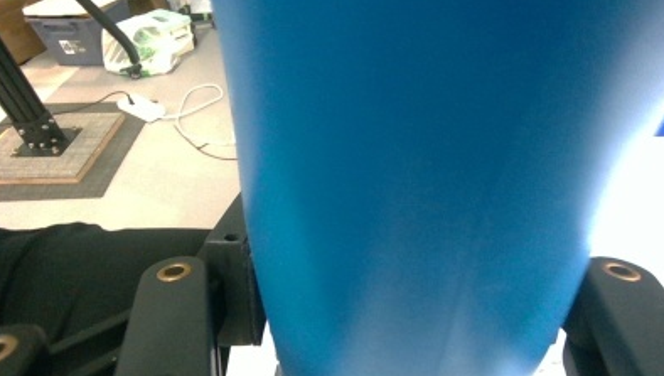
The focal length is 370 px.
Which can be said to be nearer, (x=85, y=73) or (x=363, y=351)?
(x=363, y=351)

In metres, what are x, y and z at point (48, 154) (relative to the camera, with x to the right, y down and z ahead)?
(-1.188, -0.141, 1.543)

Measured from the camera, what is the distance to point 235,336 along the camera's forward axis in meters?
0.081

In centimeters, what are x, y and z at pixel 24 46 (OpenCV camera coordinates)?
(-180.7, -83.3, 216.5)

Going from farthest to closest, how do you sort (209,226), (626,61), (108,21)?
(108,21) > (209,226) > (626,61)

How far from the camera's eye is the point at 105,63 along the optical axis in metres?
2.101

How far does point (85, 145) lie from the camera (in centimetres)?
156.4

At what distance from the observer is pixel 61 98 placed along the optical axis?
1.952 metres

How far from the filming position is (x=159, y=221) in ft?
4.038

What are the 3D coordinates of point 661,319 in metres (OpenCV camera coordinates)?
(0.054, 0.022, 0.059)

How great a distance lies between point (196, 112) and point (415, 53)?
1853mm

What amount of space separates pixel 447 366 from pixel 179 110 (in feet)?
6.271

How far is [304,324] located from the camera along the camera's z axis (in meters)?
0.064

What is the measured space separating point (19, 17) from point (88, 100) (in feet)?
2.532

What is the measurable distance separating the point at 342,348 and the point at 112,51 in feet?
8.104

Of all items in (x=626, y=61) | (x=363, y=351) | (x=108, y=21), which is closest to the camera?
(x=626, y=61)

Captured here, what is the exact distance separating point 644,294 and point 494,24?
6.3 centimetres

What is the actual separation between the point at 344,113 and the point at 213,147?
1557 millimetres

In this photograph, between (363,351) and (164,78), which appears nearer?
(363,351)

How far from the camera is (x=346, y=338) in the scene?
0.200ft

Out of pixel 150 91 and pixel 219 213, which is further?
pixel 150 91

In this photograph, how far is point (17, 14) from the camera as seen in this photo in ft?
6.916

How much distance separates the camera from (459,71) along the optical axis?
0.036m
